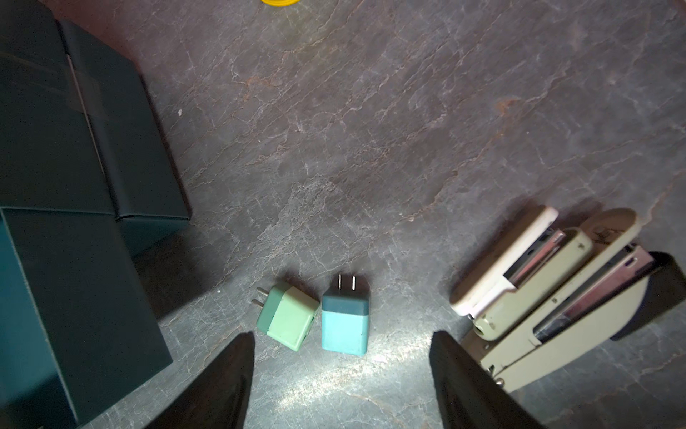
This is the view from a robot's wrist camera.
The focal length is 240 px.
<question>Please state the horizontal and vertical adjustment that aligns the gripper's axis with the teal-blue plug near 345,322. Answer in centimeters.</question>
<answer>right by 0.4 / down by 8.2</answer>
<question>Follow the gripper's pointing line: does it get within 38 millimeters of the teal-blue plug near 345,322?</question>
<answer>No</answer>
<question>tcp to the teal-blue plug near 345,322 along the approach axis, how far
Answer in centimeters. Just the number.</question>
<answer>8.1</answer>
